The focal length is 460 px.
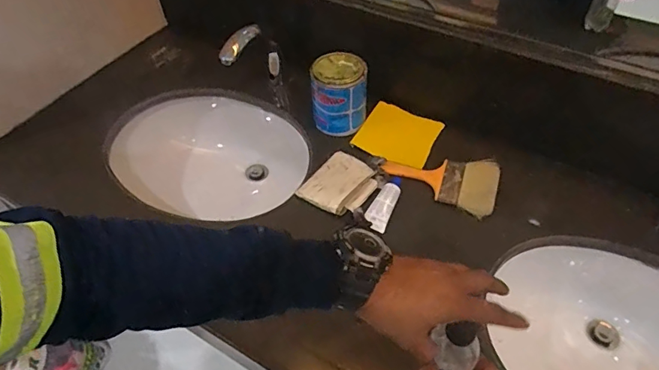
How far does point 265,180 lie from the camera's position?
114.7 cm

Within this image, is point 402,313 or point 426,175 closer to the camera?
point 402,313

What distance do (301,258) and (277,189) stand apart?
782mm

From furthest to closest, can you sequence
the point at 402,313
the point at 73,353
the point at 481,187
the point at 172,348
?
the point at 172,348, the point at 73,353, the point at 481,187, the point at 402,313

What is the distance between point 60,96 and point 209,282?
0.912 meters

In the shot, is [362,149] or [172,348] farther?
[172,348]

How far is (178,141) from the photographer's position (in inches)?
42.55

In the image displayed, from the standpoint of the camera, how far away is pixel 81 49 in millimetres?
1033

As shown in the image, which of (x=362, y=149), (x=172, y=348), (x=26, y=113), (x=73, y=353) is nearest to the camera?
(x=362, y=149)

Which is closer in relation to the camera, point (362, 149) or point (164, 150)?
point (362, 149)

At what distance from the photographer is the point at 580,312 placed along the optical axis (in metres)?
0.880

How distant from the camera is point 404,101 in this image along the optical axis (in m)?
0.960

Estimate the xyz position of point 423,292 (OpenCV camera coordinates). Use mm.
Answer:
(82, 94, 397)

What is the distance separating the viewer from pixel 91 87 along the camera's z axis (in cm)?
109.0

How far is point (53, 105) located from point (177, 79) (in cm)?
27.9

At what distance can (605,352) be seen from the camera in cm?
82.3

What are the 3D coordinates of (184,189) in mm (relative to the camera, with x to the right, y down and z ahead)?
(-347, 11, 1093)

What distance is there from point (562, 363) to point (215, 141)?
865mm

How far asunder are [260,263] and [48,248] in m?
0.151

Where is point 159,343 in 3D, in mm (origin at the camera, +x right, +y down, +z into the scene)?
(-544, 507, 1460)

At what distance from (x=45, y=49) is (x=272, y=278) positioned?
0.891m

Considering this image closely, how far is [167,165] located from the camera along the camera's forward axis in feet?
3.538

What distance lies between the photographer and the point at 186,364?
4.748 feet
